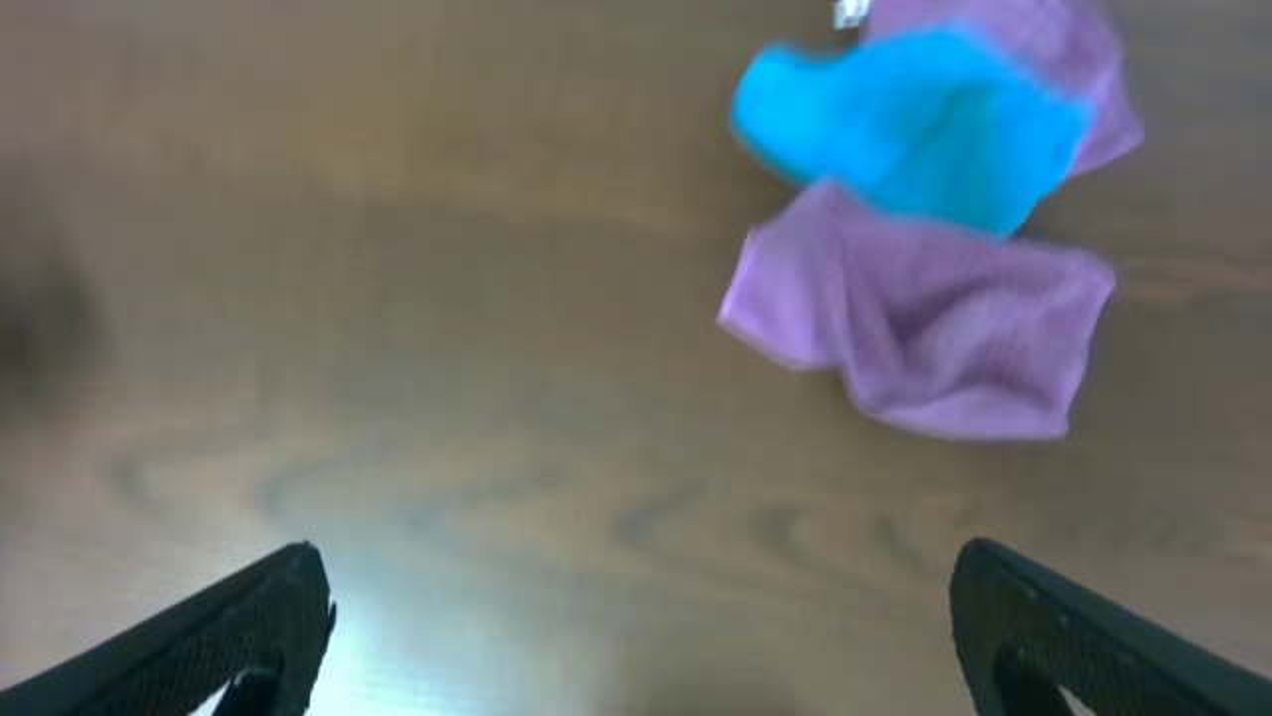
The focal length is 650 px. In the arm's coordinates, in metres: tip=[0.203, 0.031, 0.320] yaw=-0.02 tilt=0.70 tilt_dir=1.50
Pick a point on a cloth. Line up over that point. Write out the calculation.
Cloth: at (947, 317)
Going straight down, the gripper lands at: (610, 550)
Offset right in the image ≈ 0.220 m
Offset up in the image ≈ 0.148 m
Image right, in the arm's axes = (cos(yaw), sin(yaw)) = (cos(-0.02), sin(-0.02)) = (1.000, -0.020)
Image up, in the arm's axes = (-sin(yaw), cos(yaw)) = (0.020, 1.000)
Move = offset right × image right + offset up × image up = 0.220 × (1.000, -0.020) + 0.148 × (0.020, 1.000) = (0.223, 0.144) m
Goal = tip + move = (0.203, 0.031) + (0.223, 0.144) = (0.426, 0.175) m
Length of the move = √(0.223² + 0.144²) = 0.265 m
Lined up to begin with (within 0.02 m)? 0.265 ≥ 0.02, so no
